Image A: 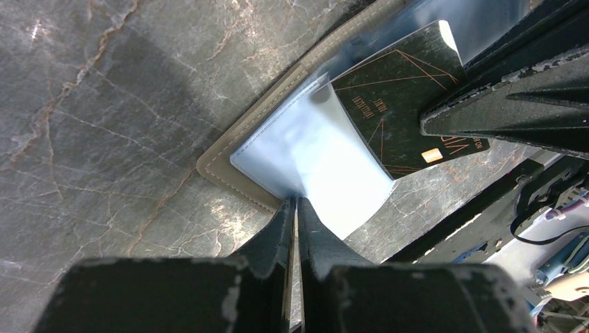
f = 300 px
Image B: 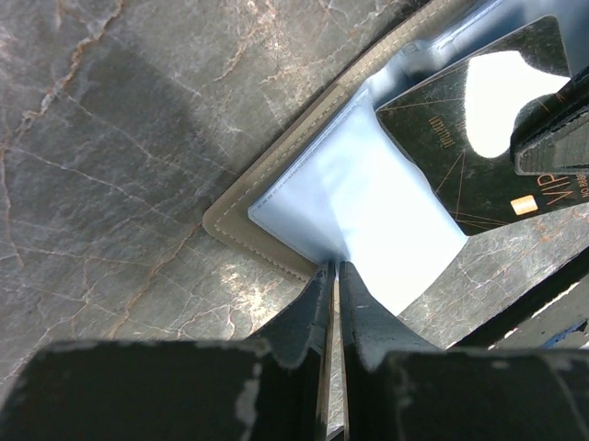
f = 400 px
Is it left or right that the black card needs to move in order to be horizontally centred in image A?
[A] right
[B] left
B

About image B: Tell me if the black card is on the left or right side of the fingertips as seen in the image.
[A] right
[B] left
A

